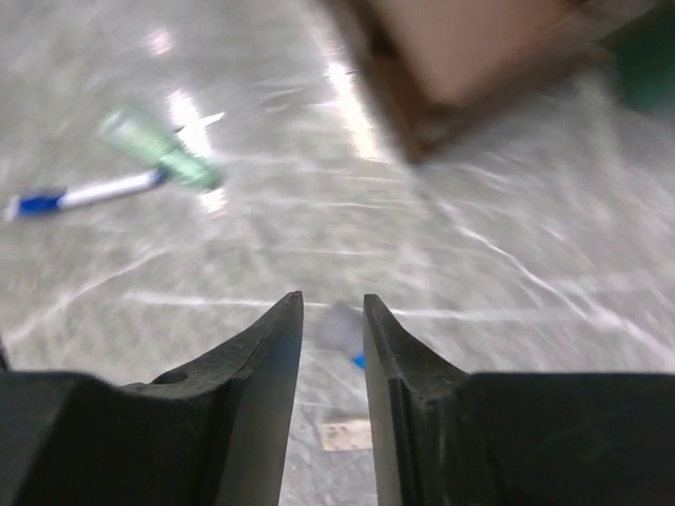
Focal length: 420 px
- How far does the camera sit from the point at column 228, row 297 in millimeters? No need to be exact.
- 303 mm
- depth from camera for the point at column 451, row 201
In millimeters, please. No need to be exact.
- 297 mm
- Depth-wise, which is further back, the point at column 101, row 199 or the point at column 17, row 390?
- the point at column 101, row 199
